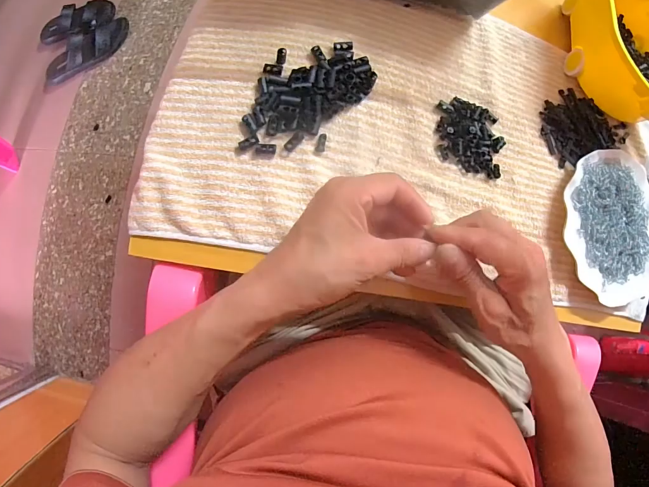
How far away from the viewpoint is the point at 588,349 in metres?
0.368

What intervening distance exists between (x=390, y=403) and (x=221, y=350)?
0.414 feet

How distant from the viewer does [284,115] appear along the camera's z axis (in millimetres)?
330

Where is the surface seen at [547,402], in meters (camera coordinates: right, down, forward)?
(0.188, 0.137, 0.275)

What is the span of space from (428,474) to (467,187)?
258 mm

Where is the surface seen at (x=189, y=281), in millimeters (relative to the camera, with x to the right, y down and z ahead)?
(-120, 30, 326)

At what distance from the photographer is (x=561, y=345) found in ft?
0.858

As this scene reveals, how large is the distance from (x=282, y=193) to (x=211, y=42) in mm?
176

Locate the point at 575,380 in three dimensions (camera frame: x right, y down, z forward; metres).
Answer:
(0.208, 0.115, 0.262)

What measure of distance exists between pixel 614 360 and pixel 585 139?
830 millimetres

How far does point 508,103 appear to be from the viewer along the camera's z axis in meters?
0.368

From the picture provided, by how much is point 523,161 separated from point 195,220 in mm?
328

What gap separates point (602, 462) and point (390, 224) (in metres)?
0.317

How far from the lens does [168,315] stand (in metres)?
0.318

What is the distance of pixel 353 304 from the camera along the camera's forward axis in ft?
1.250

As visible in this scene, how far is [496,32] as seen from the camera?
37.1cm

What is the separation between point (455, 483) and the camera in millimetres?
222

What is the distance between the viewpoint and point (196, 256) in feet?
1.061
